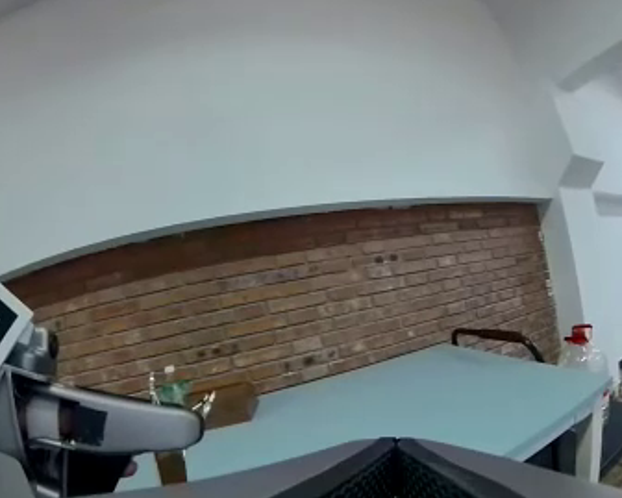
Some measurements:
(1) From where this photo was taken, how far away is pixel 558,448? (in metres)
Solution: 0.503 metres
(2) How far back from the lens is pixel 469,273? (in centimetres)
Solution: 120.2 centimetres
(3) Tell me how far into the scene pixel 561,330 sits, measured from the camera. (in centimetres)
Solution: 116.0 centimetres
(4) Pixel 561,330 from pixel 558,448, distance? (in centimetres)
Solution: 98.5 centimetres
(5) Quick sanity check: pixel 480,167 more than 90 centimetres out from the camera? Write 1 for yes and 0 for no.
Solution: 1
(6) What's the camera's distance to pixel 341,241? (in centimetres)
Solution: 116.8 centimetres
